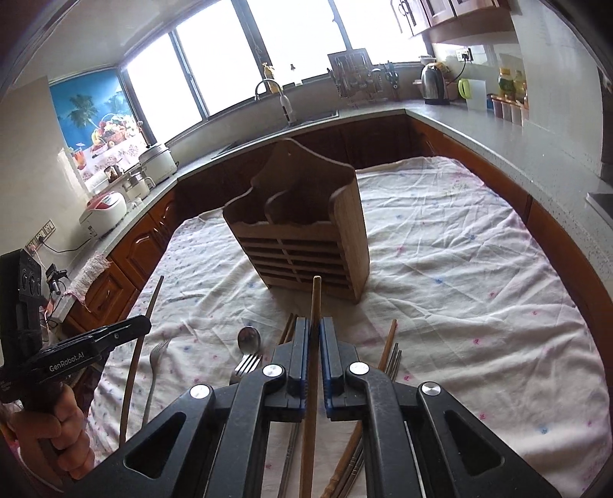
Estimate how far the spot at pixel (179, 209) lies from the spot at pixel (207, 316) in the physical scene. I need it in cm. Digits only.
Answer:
126.7
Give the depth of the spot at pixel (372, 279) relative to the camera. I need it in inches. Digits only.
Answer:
11.7
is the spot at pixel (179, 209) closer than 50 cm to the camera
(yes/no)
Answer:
no
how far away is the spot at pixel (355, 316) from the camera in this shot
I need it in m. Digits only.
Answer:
0.265
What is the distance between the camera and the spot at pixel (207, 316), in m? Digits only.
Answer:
0.334
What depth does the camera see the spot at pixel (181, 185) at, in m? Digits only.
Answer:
1.327
